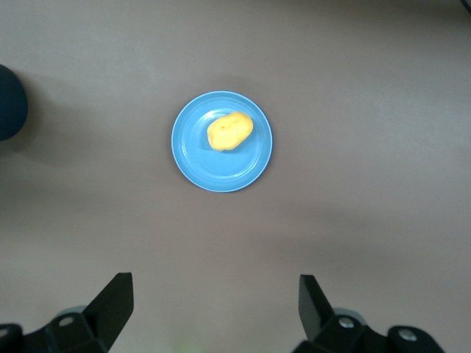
How far off are the gripper fingertips from the blue plate at (x=192, y=167)? 432 mm
What lateral and vertical jog brings the TCP onto the line toward the potato at (x=229, y=132)? right by 1 mm / up by 101 mm
How far in front of the end effector tip, along its axis, is the potato at (x=229, y=132)? 374 mm
